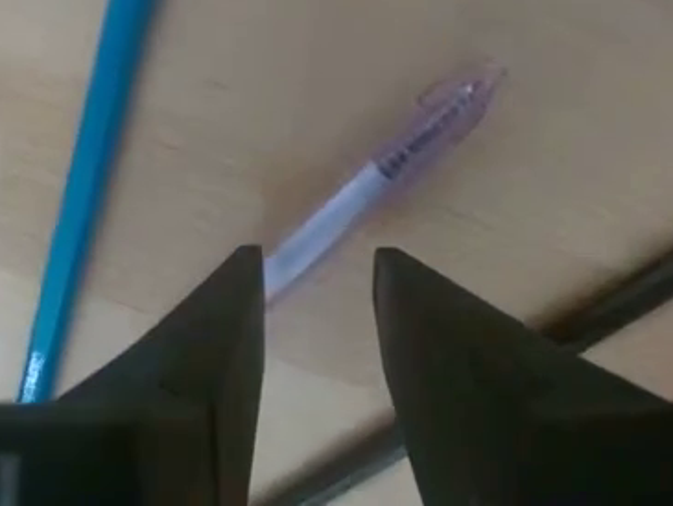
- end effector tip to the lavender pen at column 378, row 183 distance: 19 millimetres
